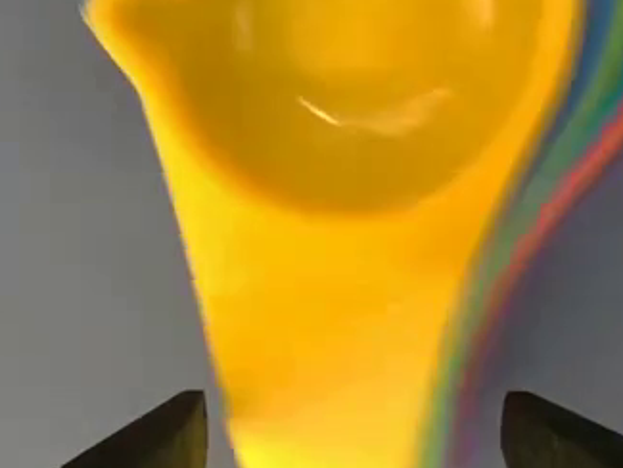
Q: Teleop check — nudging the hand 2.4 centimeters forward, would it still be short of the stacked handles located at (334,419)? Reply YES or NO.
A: NO
